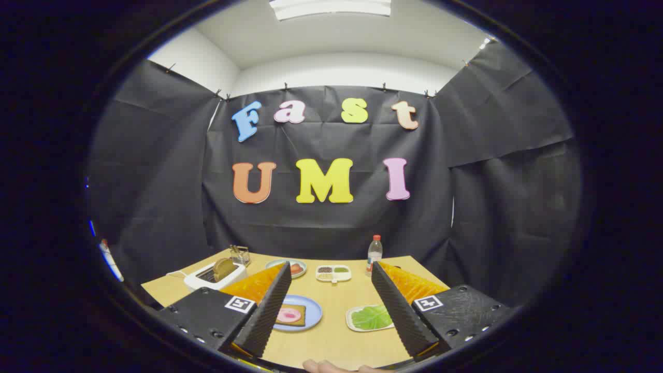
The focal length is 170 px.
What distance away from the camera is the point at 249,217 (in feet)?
3.254

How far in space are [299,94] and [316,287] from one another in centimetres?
142.5

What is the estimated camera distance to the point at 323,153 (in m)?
1.060

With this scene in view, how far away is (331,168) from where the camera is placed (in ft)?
3.475

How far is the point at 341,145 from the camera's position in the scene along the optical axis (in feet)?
3.495

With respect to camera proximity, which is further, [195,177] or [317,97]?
[317,97]

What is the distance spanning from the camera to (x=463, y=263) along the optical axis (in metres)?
0.715

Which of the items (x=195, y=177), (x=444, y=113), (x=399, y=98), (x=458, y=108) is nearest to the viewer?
(x=458, y=108)

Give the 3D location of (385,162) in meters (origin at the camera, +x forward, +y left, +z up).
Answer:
(1.047, -0.323, 0.210)

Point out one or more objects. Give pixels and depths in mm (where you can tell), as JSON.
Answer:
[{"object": "wooden table", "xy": [331, 336]}, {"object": "black cloth wall", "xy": [321, 228], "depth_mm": 1020}, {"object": "round blue plate", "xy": [311, 311], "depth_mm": 379}, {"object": "white toaster", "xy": [215, 275]}, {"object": "white rounded-rectangle tray", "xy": [354, 317]}, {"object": "small wire rack", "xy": [240, 254]}]

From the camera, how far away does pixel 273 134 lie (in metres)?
1.056

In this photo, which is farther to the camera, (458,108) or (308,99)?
(308,99)

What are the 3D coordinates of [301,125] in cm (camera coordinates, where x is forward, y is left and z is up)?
(106.6, 24.1, 52.2)

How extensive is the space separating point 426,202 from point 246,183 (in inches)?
47.88

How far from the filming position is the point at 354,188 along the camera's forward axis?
105.4cm

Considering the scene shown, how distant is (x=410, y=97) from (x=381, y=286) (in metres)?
1.454

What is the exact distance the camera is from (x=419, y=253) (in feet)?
3.272

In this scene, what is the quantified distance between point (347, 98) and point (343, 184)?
0.754 metres
